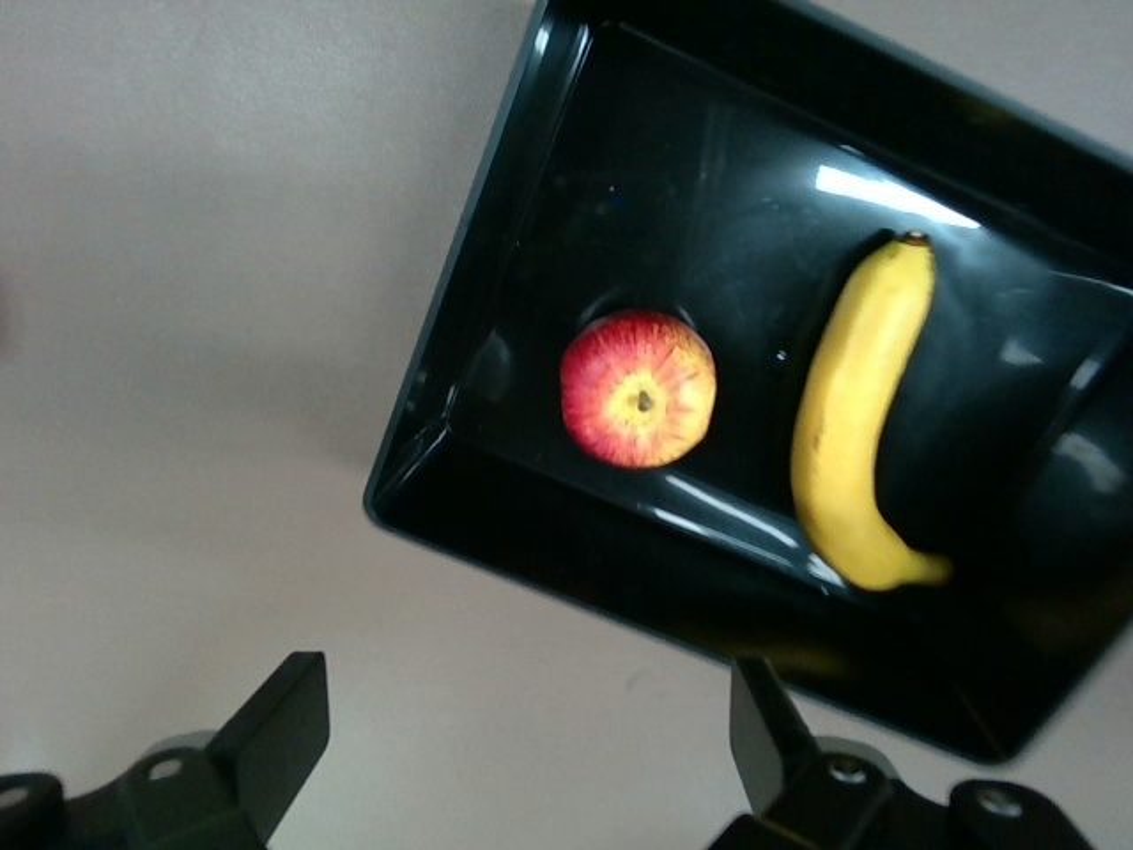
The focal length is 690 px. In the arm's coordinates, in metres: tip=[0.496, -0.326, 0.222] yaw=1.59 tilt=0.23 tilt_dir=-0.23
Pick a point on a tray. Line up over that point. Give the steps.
Tray: at (516, 266)
Spot straight below the gripper: (576, 419)
Error right in the image ≈ -0.029 m
Error up in the image ≈ 0.083 m
Image right, in the arm's axes = (cos(yaw), sin(yaw)) = (cos(1.59), sin(1.59)) = (-0.019, 1.000)
Image up, in the arm's axes = (-sin(yaw), cos(yaw)) = (-1.000, -0.019)
Move = error right · image right + error up · image up = -0.029 · (-0.019, 1.000) + 0.083 · (-1.000, -0.019) = (-0.082, -0.031) m
Goal = tip + move = (0.496, -0.326) + (-0.082, -0.031) = (0.414, -0.357) m
Length of the move = √((-0.082)² + (-0.031)²) = 0.088 m
Lined up before moving (within 0.02 m)? 0.088 ≥ 0.02, so no
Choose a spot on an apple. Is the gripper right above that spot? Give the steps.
Apple: at (638, 388)
Spot straight below the gripper: (576, 419)
Error right in the image ≈ 0.031 m
Error up in the image ≈ 0.034 m
Image right, in the arm's axes = (cos(yaw), sin(yaw)) = (cos(1.59), sin(1.59)) = (-0.019, 1.000)
Image up, in the arm's axes = (-sin(yaw), cos(yaw)) = (-1.000, -0.019)
Move = error right · image right + error up · image up = 0.031 · (-0.019, 1.000) + 0.034 · (-1.000, -0.019) = (-0.035, 0.030) m
Goal = tip + move = (0.496, -0.326) + (-0.035, 0.030) = (0.461, -0.296) m
Length of the move = √((-0.035)² + 0.030²) = 0.046 m
Lined up (within 0.02 m)? 0.046 ≥ 0.02, so no
